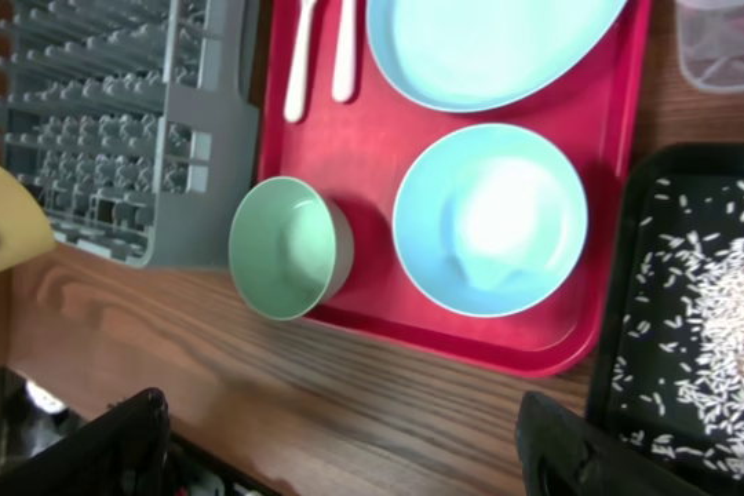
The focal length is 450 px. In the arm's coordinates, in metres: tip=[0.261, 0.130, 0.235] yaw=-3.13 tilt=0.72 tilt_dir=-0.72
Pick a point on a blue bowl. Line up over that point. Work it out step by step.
Blue bowl: at (491, 201)
Going straight down, the gripper lands at: (540, 308)
Offset right in the image ~ -0.031 m
Offset up in the image ~ 0.072 m
Image right, in the arm's axes = (cos(yaw), sin(yaw)) = (cos(-3.13), sin(-3.13)) = (-1.000, -0.012)
Image up, in the arm's axes = (-sin(yaw), cos(yaw)) = (0.012, -1.000)
Move = offset right * image right + offset up * image up = -0.031 * (-1.000, -0.012) + 0.072 * (0.012, -1.000) = (0.032, -0.072) m
Target = tip + move = (0.261, 0.130) + (0.032, -0.072) = (0.293, 0.058) m
Length of the move = sqrt(0.032**2 + (-0.072)**2) = 0.079 m
Lined up to begin with (within 0.02 m)? 0.079 >= 0.02, so no
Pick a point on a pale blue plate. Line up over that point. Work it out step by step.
Pale blue plate: at (470, 54)
Going straight down, the gripper lands at: (540, 308)
Offset right in the image ~ -0.045 m
Offset up in the image ~ 0.181 m
Image right, in the arm's axes = (cos(yaw), sin(yaw)) = (cos(-3.13), sin(-3.13)) = (-1.000, -0.012)
Image up, in the arm's axes = (-sin(yaw), cos(yaw)) = (0.012, -1.000)
Move = offset right * image right + offset up * image up = -0.045 * (-1.000, -0.012) + 0.181 * (0.012, -1.000) = (0.047, -0.180) m
Target = tip + move = (0.261, 0.130) + (0.047, -0.180) = (0.308, -0.050) m
Length of the move = sqrt(0.047**2 + (-0.180)**2) = 0.186 m
Lined up to begin with (within 0.02 m)? 0.186 >= 0.02, so no
